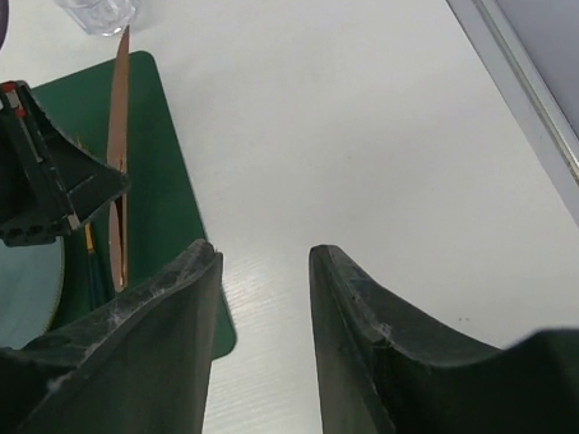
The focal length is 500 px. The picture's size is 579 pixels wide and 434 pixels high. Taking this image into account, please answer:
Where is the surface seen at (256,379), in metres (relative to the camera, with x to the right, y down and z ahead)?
(-0.026, 0.128, 0.400)

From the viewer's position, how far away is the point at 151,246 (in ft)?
1.405

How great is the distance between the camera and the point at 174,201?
438mm

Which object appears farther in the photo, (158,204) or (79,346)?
(158,204)

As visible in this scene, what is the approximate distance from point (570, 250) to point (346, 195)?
185mm

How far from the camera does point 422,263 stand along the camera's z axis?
416 mm

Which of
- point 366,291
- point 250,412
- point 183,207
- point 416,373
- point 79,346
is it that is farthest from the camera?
point 183,207

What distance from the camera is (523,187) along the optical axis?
1.400 ft

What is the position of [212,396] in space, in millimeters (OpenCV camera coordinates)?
(-61, 141, 398)

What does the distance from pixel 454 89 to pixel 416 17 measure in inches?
3.29

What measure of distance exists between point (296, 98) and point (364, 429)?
0.409 m

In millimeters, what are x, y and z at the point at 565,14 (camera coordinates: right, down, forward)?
(243, -178, 436)

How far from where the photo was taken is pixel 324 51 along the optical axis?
0.468 m

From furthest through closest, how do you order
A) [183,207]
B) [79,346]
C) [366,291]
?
[183,207]
[366,291]
[79,346]

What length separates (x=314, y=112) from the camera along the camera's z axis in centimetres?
45.3

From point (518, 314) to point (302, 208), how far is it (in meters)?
0.190

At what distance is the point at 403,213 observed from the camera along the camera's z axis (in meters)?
0.427

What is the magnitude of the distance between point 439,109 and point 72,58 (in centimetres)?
35.7

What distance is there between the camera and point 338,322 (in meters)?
0.096

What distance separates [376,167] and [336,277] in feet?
1.107

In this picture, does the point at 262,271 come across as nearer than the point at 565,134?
Yes

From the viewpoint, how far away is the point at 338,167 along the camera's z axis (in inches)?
17.29

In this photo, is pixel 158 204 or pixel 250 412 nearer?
pixel 250 412
